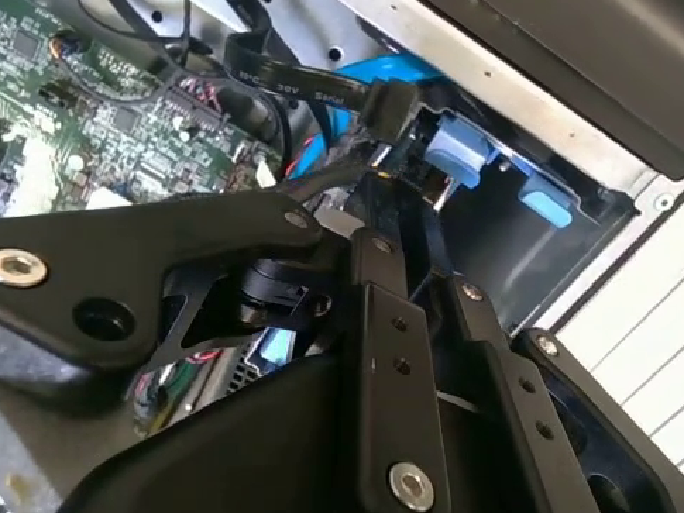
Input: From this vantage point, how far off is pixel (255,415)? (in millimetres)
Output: Around 76 mm.
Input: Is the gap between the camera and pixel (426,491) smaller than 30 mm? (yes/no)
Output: no
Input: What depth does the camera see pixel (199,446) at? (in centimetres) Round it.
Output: It's roughly 7 cm from the lens.
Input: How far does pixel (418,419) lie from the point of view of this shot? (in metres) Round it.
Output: Its depth is about 0.08 m.
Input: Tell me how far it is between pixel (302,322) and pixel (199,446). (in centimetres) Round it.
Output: About 5 cm, straight-line.
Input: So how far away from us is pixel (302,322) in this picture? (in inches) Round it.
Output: Depth: 4 in.
